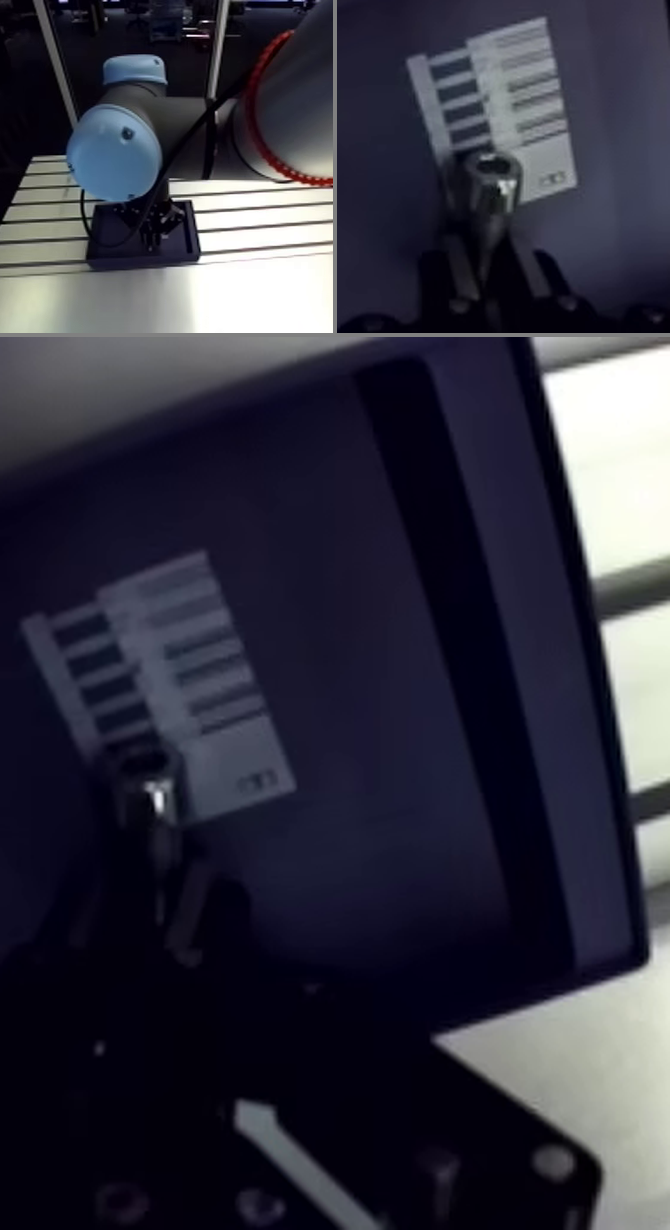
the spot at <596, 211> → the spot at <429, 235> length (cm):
4.9
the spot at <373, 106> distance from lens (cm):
15.7
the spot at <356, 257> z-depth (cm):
17.7
